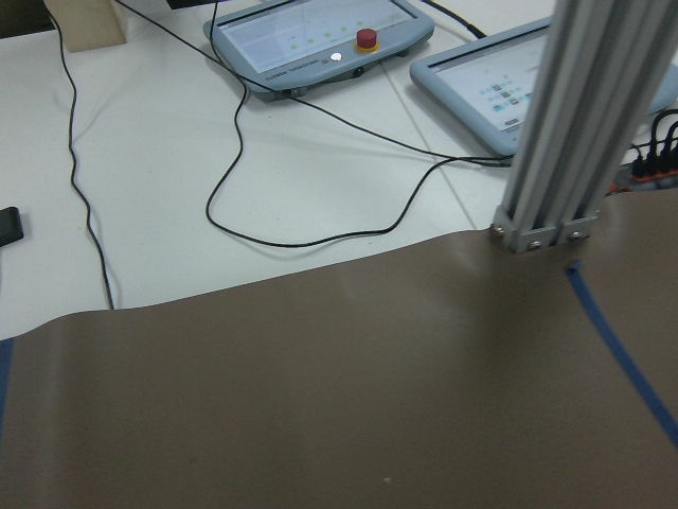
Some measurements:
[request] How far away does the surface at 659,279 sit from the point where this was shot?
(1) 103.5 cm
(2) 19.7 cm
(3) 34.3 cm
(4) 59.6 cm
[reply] 3
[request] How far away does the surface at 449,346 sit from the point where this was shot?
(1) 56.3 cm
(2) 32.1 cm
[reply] 2
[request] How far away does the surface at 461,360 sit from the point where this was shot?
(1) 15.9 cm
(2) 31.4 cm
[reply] 2
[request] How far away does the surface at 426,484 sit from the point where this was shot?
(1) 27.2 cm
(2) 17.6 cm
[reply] 1
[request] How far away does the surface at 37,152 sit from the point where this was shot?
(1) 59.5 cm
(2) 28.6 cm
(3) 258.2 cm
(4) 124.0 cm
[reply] 1
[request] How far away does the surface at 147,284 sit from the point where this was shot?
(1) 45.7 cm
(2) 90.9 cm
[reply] 1
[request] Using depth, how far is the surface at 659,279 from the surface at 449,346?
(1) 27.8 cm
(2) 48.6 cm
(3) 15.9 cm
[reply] 3
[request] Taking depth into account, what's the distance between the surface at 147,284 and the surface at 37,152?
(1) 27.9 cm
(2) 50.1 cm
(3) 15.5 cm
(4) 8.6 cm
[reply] 1
